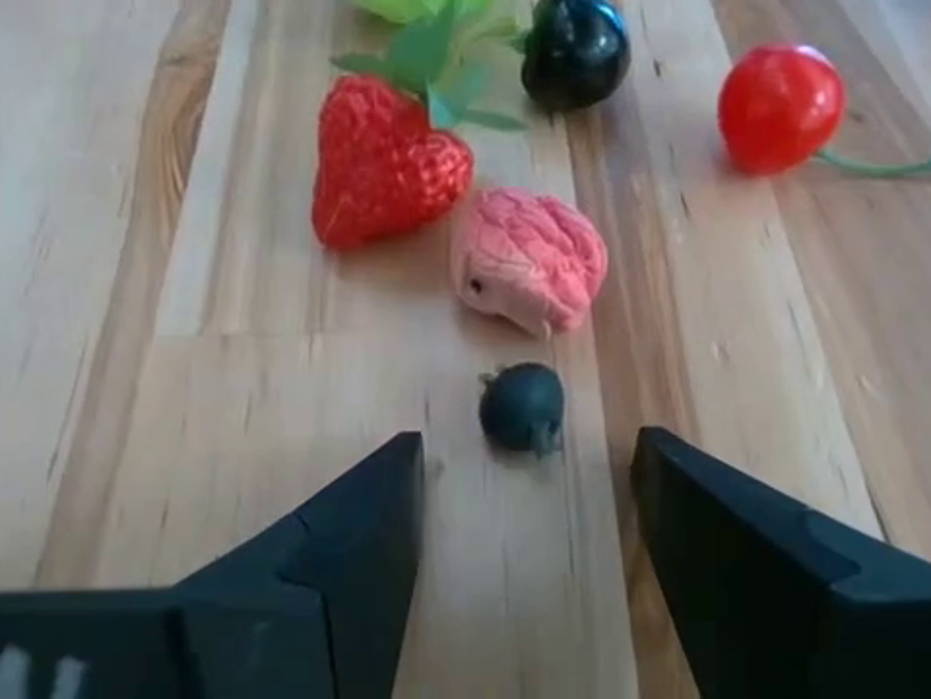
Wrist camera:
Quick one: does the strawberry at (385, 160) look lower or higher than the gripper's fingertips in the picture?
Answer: higher
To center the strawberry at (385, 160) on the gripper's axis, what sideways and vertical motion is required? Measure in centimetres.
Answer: 2.8 centimetres to the left, then 4.8 centimetres up
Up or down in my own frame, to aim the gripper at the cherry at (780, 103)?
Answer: up
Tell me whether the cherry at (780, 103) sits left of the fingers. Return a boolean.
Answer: false
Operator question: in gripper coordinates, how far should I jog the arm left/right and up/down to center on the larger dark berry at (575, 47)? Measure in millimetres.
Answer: 10 millimetres to the right, then 69 millimetres up
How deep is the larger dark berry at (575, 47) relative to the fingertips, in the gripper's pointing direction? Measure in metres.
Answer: around 0.055 metres
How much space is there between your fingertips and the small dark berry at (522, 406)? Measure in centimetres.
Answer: around 1.1 centimetres
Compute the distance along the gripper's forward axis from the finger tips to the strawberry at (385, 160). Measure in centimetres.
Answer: around 2.3 centimetres
